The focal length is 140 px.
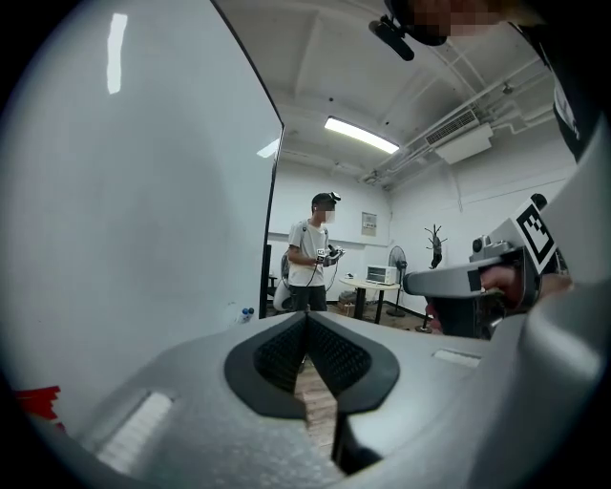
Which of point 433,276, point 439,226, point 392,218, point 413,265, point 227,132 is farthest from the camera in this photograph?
point 392,218

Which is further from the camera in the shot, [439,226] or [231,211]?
[439,226]

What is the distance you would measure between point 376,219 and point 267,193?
3.486 metres

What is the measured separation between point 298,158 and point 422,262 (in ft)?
11.077

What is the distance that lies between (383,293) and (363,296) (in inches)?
15.05

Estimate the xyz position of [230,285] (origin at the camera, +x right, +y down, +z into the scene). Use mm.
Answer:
(-201, 117, 355)

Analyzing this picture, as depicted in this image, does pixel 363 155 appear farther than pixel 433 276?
Yes

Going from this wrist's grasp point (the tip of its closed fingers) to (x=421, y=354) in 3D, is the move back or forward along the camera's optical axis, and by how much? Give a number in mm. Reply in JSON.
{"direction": "back", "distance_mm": 70}

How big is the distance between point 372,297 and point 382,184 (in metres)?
2.927

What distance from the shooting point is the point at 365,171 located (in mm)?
2988

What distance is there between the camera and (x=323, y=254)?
117.9 centimetres

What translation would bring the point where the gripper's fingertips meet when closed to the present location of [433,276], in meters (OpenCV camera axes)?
(0.120, -0.019, 0.003)

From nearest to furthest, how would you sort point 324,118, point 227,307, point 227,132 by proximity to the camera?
1. point 227,132
2. point 227,307
3. point 324,118

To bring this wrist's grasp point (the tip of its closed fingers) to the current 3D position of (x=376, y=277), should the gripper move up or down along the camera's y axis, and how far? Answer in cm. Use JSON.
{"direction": "down", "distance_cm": 50.5}

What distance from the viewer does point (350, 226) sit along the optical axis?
10.614ft

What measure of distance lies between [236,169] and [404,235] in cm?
364.5

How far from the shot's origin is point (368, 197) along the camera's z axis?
337.2cm

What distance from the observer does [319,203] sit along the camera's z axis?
117.6 centimetres

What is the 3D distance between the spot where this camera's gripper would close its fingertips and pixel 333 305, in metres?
3.387

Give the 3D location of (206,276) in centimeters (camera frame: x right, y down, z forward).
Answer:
(-21.7, 7.7, 27.7)

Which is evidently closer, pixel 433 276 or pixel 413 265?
pixel 433 276

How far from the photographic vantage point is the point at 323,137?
240.9 centimetres

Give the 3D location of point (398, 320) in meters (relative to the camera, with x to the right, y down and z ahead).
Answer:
(1.768, 1.492, 2.250)

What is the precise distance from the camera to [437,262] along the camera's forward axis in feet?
6.048

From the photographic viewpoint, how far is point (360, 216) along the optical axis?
3.299 metres

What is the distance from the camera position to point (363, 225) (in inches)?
130.24

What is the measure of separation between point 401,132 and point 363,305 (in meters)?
3.122
